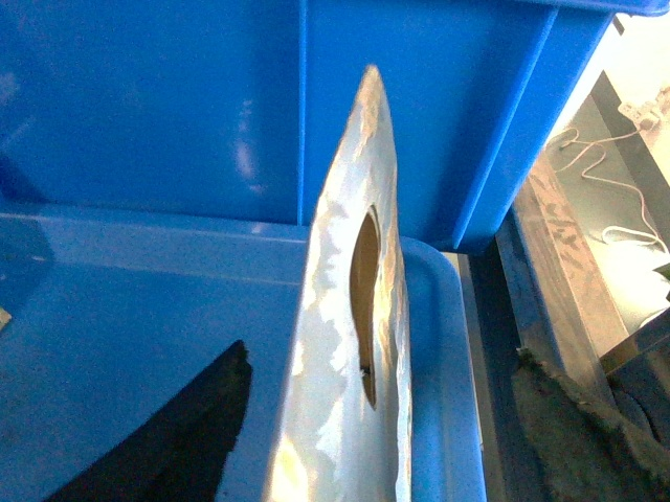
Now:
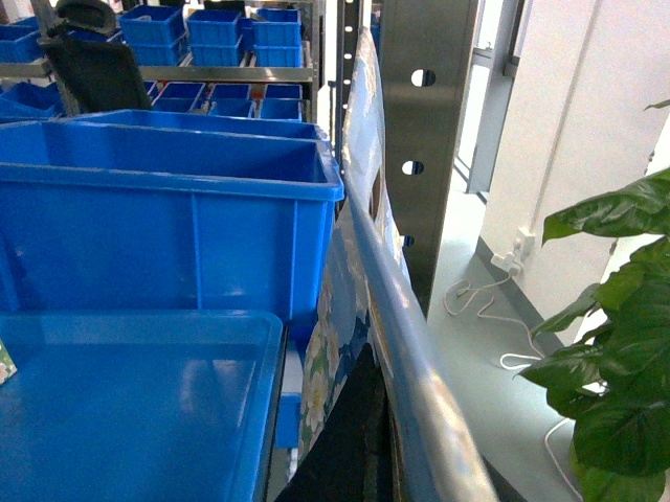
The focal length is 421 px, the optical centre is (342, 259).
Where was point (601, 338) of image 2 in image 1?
out of view
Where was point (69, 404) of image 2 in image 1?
[98, 405]
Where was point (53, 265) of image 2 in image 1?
[38, 128]
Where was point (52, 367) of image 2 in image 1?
[69, 315]
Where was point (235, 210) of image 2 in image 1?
[401, 26]
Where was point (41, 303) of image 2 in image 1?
[38, 192]
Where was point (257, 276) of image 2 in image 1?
[416, 172]
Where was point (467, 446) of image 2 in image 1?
on the gripper
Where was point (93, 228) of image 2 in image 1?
[95, 55]
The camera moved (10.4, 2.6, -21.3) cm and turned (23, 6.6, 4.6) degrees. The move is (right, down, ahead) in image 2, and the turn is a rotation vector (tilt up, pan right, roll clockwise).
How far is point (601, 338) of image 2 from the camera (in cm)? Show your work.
Same point in image 1: out of view, so can't triangulate
Depth by eye ≈ 101.8 cm
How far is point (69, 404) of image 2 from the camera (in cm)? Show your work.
Same point in image 1: (98, 405)
Lens distortion: small
Corrected for the turn = (98, 405) rotated by (-23, -6.6, -4.6) degrees = (-36, 702)
Disparity in y = 702 - 404 = 298 px
Pixels from centre = 702 - 259 = 443 px
Depth = (focal length · move down - pixels from centre · move ahead) / disparity = (421 · 2.6 - 443 · (-21.3)) / 298 = (1094.6 - (-9435.9)) / 298 = 10530.5 / 298 = 35.3 cm
